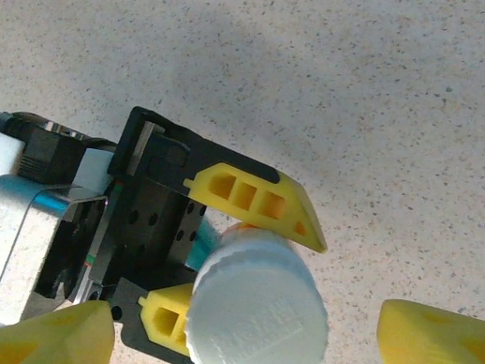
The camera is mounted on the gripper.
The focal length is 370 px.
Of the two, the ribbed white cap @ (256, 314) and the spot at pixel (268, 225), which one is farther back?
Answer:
the spot at pixel (268, 225)
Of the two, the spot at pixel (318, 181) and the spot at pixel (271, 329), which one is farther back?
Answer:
the spot at pixel (318, 181)
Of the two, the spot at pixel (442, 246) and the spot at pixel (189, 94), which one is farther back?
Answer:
the spot at pixel (189, 94)
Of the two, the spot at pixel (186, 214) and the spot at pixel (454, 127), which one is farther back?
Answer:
the spot at pixel (454, 127)
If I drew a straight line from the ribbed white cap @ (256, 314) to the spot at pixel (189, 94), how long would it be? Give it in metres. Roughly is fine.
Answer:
0.29m
